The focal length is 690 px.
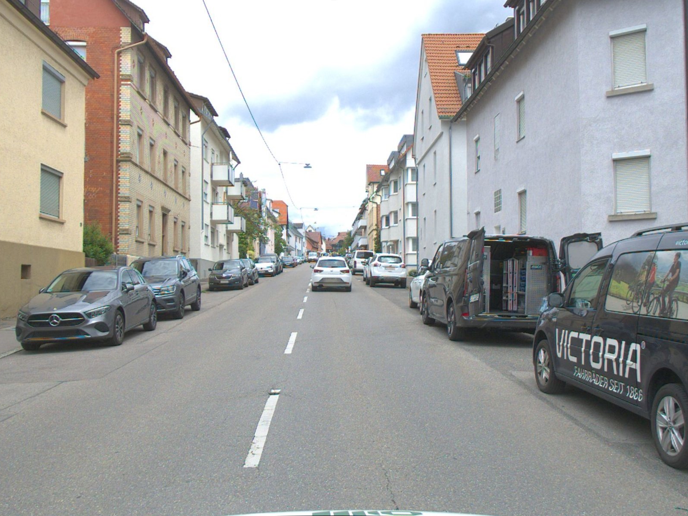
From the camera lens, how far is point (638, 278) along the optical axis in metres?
6.37

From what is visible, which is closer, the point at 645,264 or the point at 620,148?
the point at 645,264

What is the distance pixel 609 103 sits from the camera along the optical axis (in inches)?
692

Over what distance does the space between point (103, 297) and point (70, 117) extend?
11.2 metres

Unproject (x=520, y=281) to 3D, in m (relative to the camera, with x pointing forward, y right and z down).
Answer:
(13.61, 3.43, 0.44)

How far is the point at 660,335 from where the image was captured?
5873mm

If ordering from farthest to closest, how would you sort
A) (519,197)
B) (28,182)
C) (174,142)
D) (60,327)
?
(174,142) > (519,197) > (28,182) > (60,327)

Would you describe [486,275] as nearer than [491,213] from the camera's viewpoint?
Yes

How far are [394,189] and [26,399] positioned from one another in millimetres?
56753

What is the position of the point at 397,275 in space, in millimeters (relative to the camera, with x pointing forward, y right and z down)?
(34969, 2679, 829)

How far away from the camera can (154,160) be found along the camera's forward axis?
33713 millimetres

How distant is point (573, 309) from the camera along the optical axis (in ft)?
25.2

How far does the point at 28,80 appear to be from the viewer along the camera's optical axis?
19.0 meters

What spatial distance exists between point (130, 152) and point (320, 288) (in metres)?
10.0

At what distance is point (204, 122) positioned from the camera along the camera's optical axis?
48126mm

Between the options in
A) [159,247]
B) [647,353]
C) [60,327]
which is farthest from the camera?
[159,247]

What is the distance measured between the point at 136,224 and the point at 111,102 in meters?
5.00

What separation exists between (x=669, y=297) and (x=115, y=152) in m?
26.8

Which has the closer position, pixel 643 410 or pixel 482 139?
pixel 643 410

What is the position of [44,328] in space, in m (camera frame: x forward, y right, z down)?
(12.11, -5.27, 1.18)

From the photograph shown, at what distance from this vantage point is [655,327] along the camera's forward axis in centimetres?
585

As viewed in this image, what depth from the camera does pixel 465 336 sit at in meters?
13.4

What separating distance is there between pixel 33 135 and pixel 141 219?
1214 centimetres
